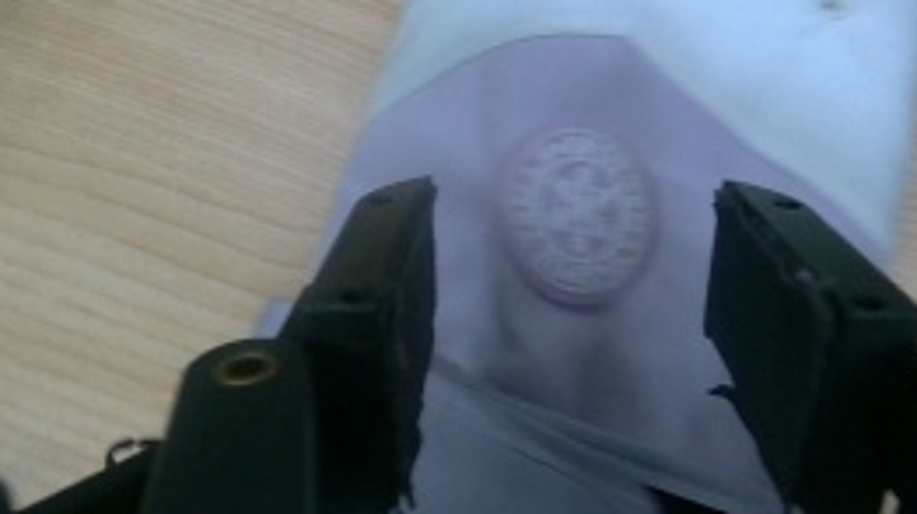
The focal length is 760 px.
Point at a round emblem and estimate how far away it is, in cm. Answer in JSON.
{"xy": [575, 190], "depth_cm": 12.4}
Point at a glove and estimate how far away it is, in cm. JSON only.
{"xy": [666, 26], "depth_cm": 13.6}
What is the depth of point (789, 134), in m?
0.132
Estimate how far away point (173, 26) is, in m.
0.229
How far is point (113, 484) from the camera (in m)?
0.065
